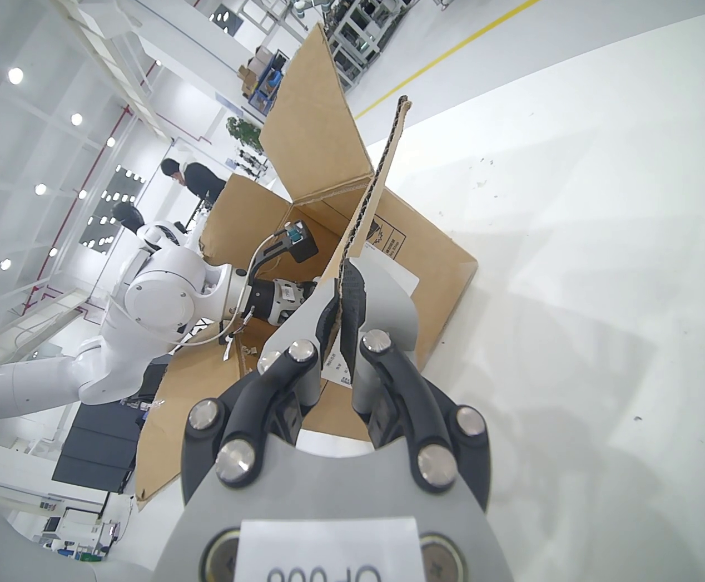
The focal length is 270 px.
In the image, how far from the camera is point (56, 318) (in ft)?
18.417

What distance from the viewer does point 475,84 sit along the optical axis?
1.538 metres

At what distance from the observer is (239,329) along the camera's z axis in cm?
36.2

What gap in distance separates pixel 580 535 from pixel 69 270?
361.59 inches

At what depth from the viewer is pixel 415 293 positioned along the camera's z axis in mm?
251

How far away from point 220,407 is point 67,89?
7963mm

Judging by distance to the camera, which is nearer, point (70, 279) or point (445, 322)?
point (445, 322)

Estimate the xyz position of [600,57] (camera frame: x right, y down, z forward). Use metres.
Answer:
(0.286, -0.266, 0.269)

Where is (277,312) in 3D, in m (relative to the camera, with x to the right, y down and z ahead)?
(-0.107, 0.031, 0.368)

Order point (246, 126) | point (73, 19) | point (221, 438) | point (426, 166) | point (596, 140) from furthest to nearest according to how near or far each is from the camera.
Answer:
1. point (246, 126)
2. point (73, 19)
3. point (426, 166)
4. point (596, 140)
5. point (221, 438)

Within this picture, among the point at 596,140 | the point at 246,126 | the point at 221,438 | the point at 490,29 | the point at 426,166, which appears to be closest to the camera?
the point at 221,438

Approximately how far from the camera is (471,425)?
0.070 m

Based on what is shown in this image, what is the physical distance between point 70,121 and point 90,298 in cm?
401.7

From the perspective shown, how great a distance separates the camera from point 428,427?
66mm

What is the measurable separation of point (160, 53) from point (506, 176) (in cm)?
750.6

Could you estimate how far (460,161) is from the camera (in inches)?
15.97

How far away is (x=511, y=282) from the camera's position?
0.264 m

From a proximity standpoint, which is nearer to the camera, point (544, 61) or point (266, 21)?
point (544, 61)

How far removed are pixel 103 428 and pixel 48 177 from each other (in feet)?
17.572

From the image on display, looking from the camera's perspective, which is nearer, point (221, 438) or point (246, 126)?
point (221, 438)

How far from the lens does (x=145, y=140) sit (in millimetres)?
6160

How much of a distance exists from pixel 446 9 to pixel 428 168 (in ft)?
11.102

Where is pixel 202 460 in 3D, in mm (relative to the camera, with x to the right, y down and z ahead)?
(-36, 40, 61)
